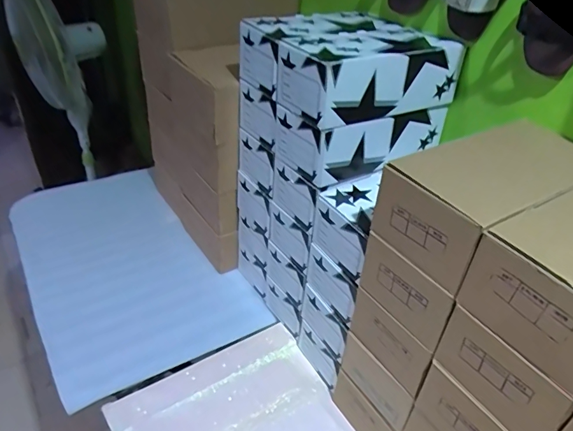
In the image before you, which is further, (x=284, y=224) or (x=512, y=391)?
(x=284, y=224)

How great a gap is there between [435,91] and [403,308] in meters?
0.350

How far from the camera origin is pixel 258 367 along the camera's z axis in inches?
33.29

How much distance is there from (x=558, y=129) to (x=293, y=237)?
0.433 metres

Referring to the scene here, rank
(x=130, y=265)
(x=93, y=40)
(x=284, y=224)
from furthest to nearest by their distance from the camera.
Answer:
(x=93, y=40) → (x=130, y=265) → (x=284, y=224)

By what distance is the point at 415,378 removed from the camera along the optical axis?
575 mm

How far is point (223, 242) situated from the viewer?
100.1 centimetres

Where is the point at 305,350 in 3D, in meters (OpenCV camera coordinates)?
(0.037, 0.268, 0.871)

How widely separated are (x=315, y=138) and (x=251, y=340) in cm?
46.9

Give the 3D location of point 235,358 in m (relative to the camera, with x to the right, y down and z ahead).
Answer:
(-0.099, 0.279, 0.857)

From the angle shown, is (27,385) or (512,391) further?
(27,385)

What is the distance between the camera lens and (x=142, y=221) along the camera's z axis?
1.214 meters

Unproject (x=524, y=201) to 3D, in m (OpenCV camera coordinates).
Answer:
(0.252, -0.015, 0.466)

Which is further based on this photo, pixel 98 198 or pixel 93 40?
pixel 93 40

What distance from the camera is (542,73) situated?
1.931ft

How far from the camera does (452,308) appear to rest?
1.601ft

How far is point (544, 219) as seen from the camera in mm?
448

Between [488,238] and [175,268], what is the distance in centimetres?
81.7

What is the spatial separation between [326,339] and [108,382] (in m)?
0.407

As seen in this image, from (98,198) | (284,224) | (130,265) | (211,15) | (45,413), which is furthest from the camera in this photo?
(45,413)

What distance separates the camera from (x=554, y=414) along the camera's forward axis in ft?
1.366

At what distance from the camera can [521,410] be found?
1.459 ft

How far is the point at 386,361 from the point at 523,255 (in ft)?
0.943
